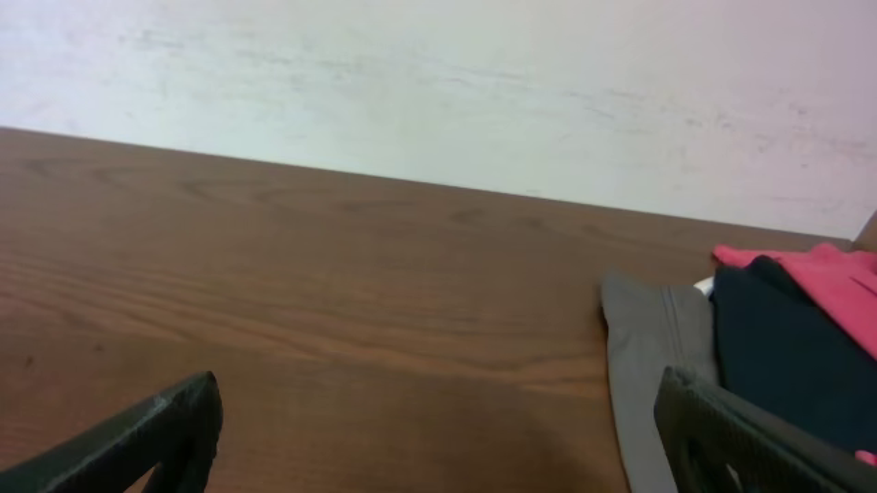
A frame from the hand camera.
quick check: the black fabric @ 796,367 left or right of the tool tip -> right
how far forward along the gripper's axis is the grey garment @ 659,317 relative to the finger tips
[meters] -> about 0.241 meters
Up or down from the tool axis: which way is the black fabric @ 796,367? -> down
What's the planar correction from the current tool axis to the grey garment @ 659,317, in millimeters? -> right by 187 millimeters / down by 138 millimeters
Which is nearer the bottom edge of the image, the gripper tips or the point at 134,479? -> the point at 134,479
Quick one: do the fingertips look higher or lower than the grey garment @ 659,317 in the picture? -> lower
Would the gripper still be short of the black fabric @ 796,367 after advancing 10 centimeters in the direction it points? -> yes
